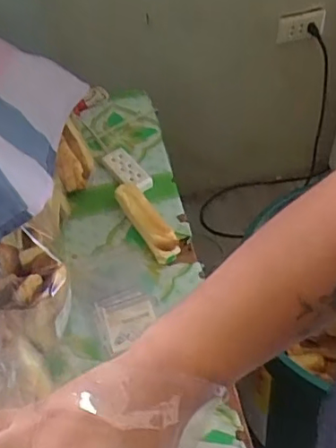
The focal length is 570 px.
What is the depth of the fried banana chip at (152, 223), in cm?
89.0
